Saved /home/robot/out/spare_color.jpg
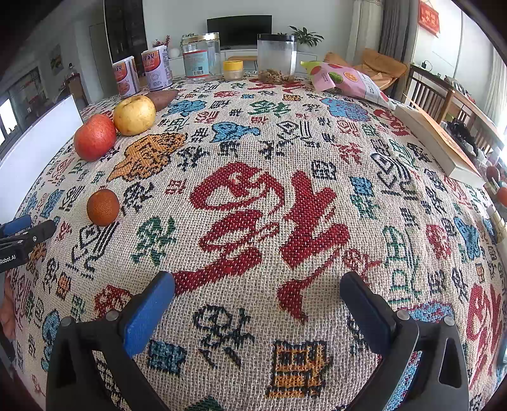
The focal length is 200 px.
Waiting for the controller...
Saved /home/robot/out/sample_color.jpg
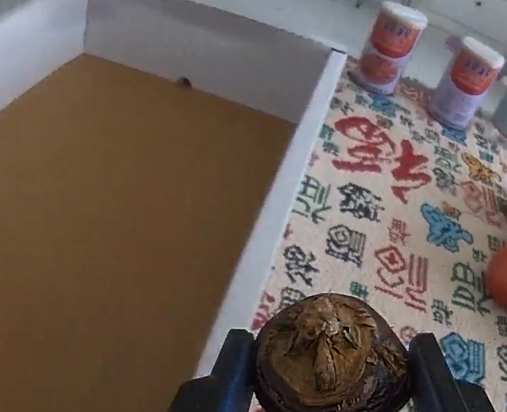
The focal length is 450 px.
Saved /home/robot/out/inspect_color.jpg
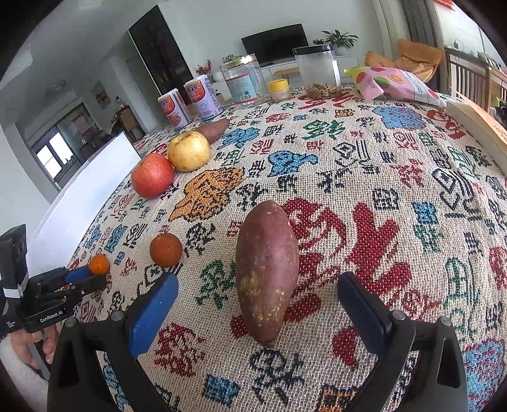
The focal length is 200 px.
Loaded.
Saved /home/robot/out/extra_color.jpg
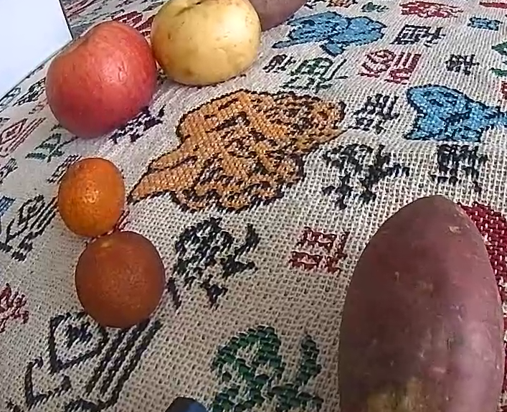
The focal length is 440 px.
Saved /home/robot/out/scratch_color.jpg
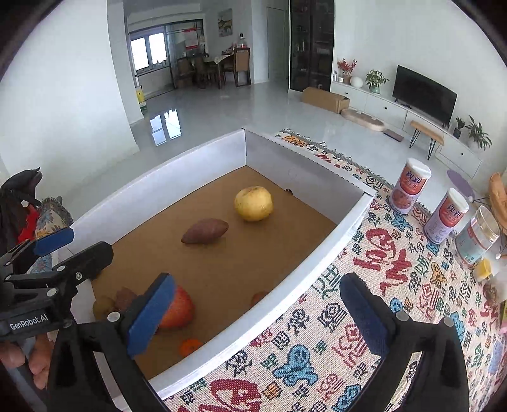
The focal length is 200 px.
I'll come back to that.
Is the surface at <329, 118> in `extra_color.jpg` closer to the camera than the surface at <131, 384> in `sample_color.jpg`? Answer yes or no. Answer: yes
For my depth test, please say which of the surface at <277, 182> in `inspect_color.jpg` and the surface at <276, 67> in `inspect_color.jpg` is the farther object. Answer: the surface at <276, 67> in `inspect_color.jpg`
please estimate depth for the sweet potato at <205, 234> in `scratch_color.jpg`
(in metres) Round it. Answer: about 0.30 meters
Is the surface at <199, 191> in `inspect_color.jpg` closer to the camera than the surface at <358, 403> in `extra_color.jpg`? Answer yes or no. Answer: no
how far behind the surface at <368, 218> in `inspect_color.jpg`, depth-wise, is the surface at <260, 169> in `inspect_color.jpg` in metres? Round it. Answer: about 0.09 meters
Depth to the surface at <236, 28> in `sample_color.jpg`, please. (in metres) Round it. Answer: about 0.43 meters
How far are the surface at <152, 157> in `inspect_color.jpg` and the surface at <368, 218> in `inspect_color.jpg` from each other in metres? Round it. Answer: about 0.27 meters
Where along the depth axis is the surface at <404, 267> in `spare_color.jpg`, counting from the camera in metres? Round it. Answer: about 0.11 meters
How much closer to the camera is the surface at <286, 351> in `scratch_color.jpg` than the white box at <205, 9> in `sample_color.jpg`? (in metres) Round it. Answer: 0.21 meters
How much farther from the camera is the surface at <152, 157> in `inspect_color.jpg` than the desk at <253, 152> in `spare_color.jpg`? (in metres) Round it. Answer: 0.06 meters
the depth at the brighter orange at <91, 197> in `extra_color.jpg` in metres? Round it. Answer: about 0.17 meters
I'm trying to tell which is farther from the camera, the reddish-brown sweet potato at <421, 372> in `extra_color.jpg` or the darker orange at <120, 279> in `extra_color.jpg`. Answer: the darker orange
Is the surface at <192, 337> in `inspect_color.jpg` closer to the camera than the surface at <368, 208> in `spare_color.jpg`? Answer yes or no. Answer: yes
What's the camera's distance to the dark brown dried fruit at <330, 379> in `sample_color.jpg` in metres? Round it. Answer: about 0.09 meters
